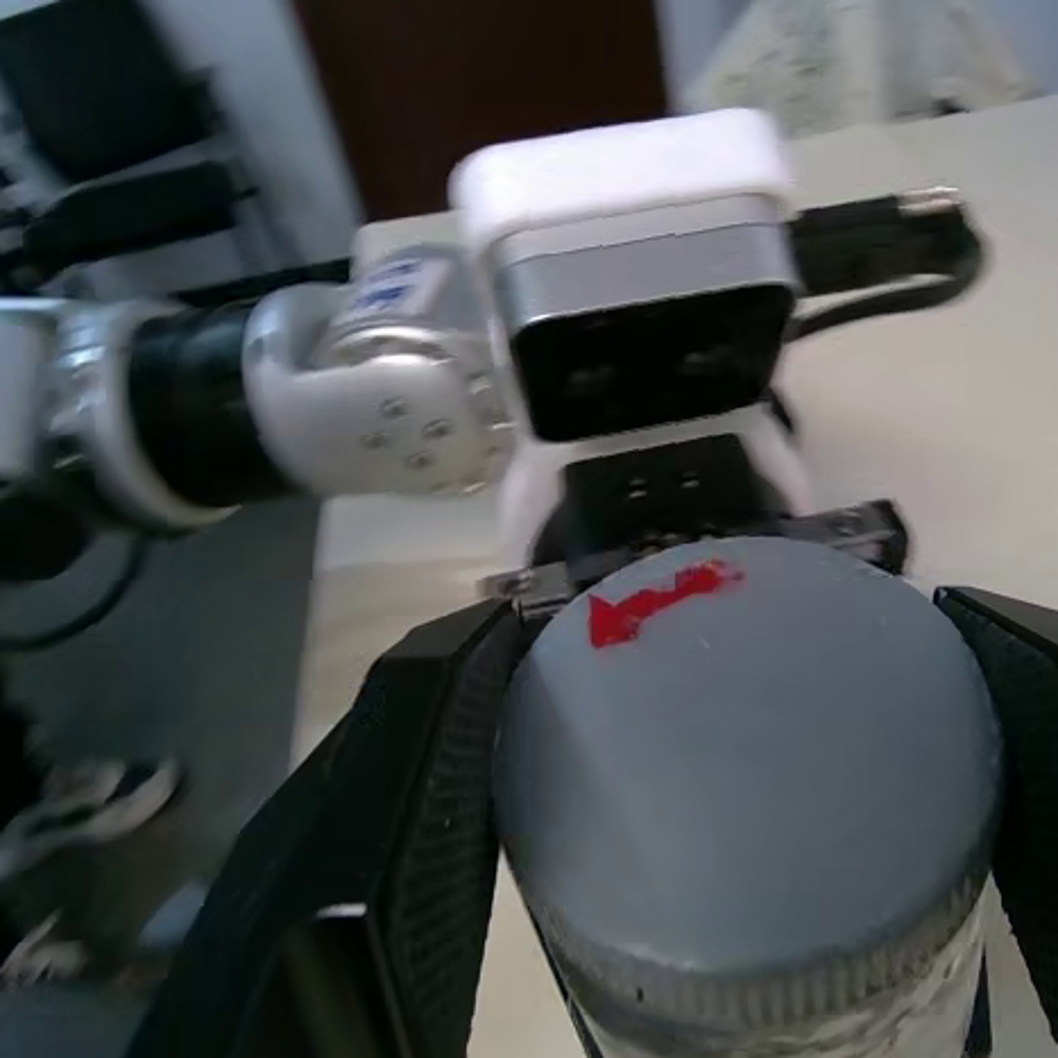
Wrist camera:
### What does the lid measure across?
(A) 14 cm
(B) 8 cm
(C) 5 cm
(C) 5 cm

### what depth is the lid at
(A) 8 cm
(B) 14 cm
(A) 8 cm

